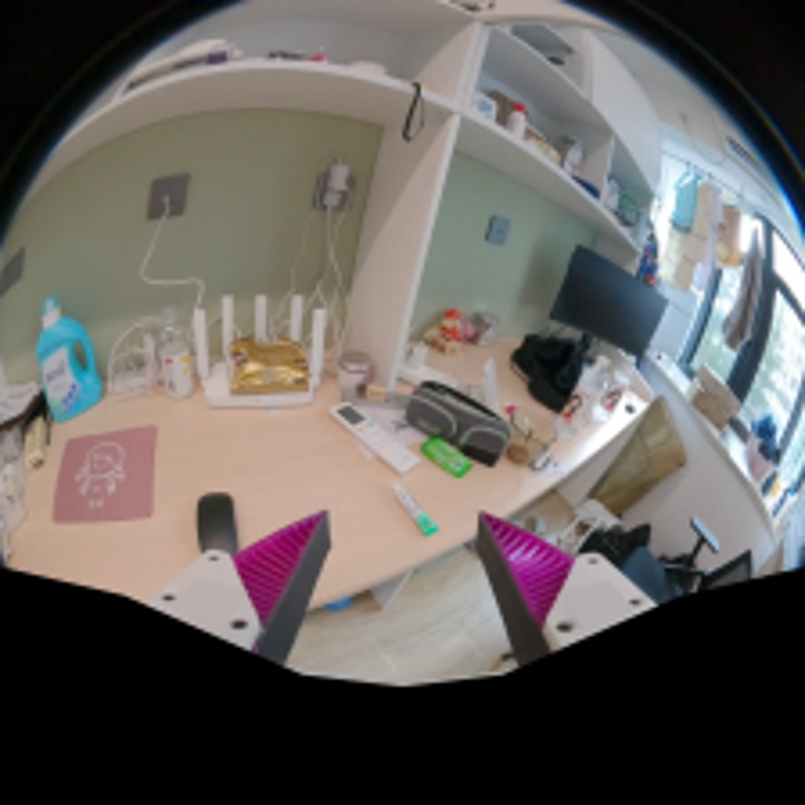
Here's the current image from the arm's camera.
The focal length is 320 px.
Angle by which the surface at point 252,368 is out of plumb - 39°
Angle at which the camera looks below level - 34°
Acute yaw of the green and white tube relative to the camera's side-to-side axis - 53°
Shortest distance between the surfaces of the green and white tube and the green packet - 9.9 cm
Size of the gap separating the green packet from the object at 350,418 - 3.0 cm
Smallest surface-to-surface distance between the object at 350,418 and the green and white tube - 3.6 cm
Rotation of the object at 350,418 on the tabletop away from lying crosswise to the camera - 41°
